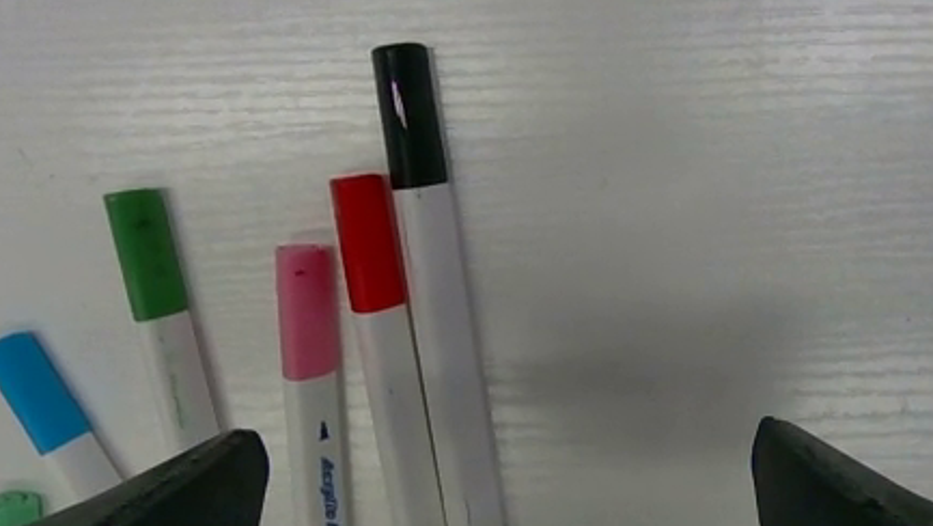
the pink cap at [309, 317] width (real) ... 0.5 inches
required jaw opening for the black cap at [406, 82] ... 0.5 inches
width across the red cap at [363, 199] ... 0.5 inches
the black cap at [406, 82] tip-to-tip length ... 1.2 inches
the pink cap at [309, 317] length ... 1.2 inches
